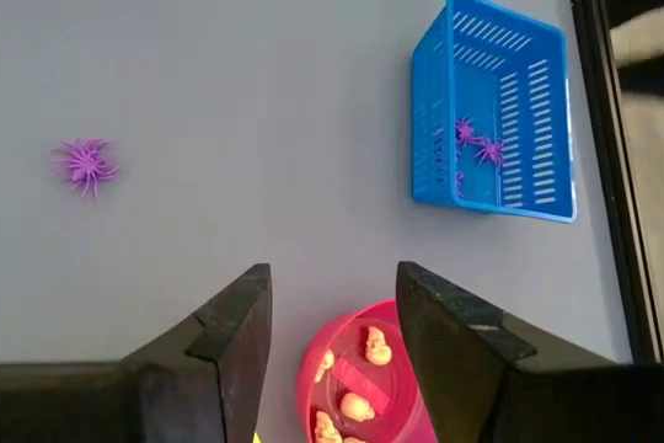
Which side of the frame should the arm head for if it wants to touch the purple spider trinket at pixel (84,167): left or right? Left
In a selfie-style mirrored version of this photo, is the purple spider trinket on the right side? Yes
